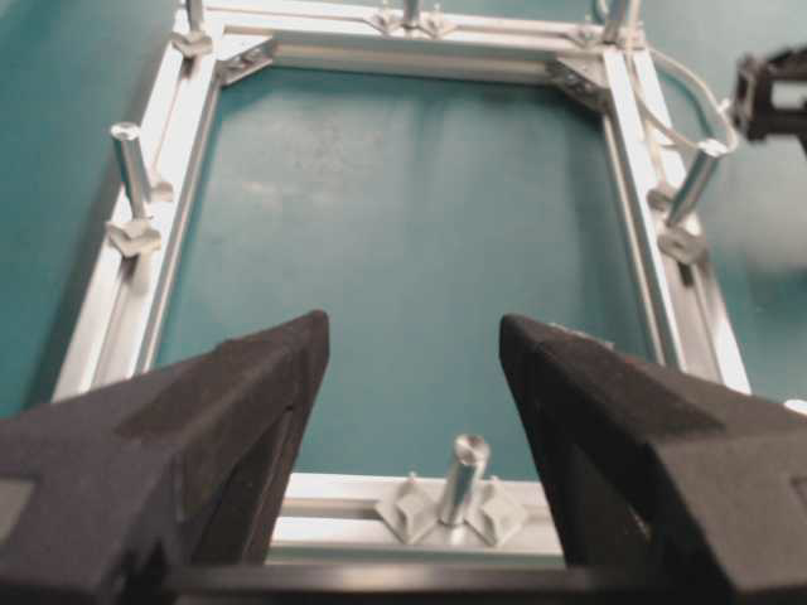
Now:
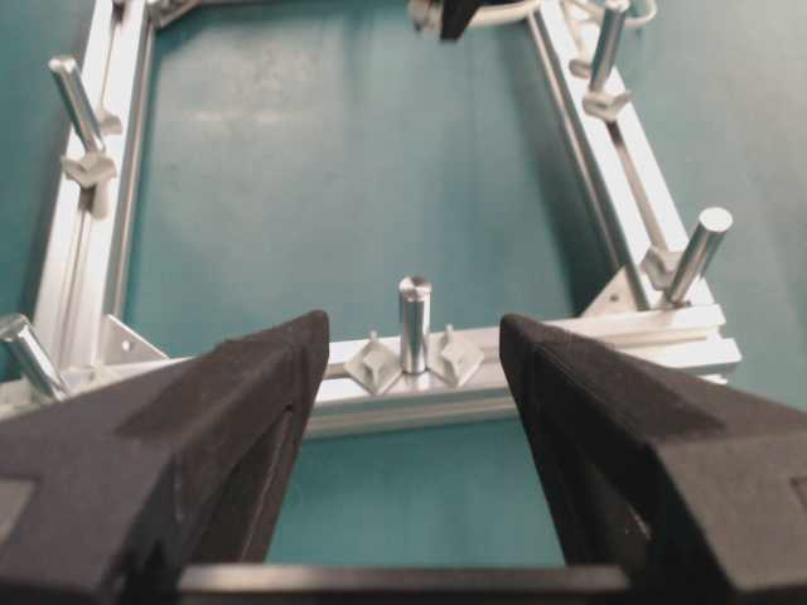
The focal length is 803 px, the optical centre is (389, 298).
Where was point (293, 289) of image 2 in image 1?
[328, 396]
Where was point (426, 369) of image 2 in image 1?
[464, 523]
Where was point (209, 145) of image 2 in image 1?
[260, 221]
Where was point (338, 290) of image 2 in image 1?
[376, 405]
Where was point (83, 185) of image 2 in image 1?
[125, 254]
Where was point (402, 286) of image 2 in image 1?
[458, 444]
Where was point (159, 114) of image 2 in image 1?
[213, 178]
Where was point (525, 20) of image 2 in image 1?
[601, 131]
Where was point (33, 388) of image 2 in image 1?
hidden
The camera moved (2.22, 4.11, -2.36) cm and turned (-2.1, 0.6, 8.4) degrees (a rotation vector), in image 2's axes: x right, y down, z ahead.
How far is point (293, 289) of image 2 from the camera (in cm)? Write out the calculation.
Match in image 1: (328, 396)
Lens distortion: small
Corrected for the turn = (328, 396) rotated by (2.1, -0.6, -8.4) degrees = (333, 375)
Parallax in y = 375 - 289 = 86 px
Pixels from centre = 375 - 298 = 77 px
Depth = (focal length * move down - pixels from centre * move ahead) / parallax = (803 * 4.11 - 77 * (-2.36)) / 86 = (3300.33 - (-181.72)) / 86 = 3482.05 / 86 = 40.5 cm
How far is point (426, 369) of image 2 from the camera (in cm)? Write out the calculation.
Match in image 1: (464, 523)
Lens distortion: small
Corrected for the turn = (464, 523) rotated by (2.1, -0.6, -8.4) degrees = (484, 479)
Parallax in y = 479 - 369 = 110 px
Pixels from centre = 479 - 298 = 181 px
Depth = (focal length * move down - pixels from centre * move ahead) / parallax = (803 * 4.11 - 181 * (-2.36)) / 110 = (3300.33 - (-427.16)) / 110 = 3727.49 / 110 = 33.9 cm
